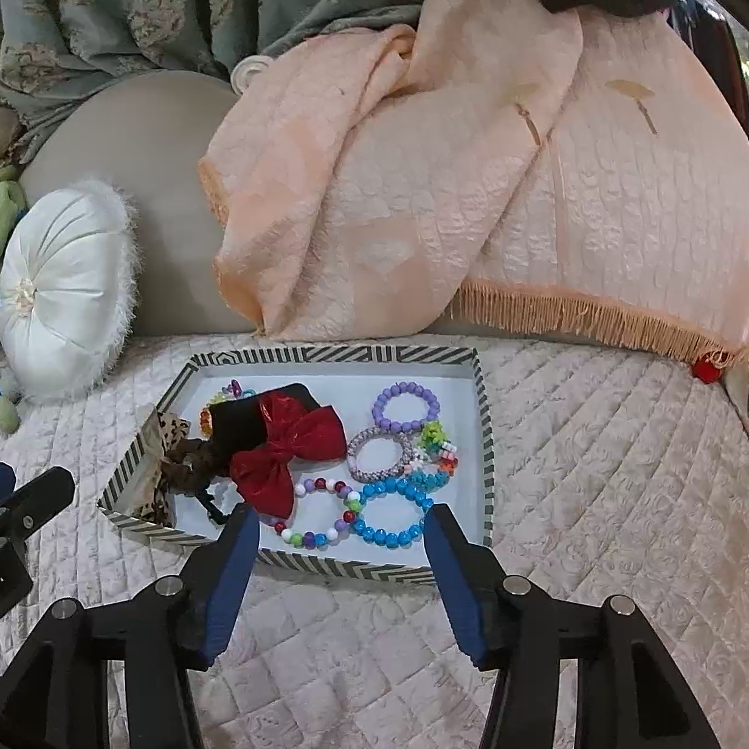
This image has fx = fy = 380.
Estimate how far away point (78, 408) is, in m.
0.477
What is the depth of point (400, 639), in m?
0.209
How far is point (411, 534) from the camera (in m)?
0.256
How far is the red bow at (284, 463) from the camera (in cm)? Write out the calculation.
True span ≈ 9.2 cm
Opposite edges: (263, 512), (308, 411)
Span in pixels = √((308 - 263)² + (512 - 411)²) = 111 px
Depth = focal length × true span / span in pixels = 380 × 9.2 / 111 = 31.5 cm
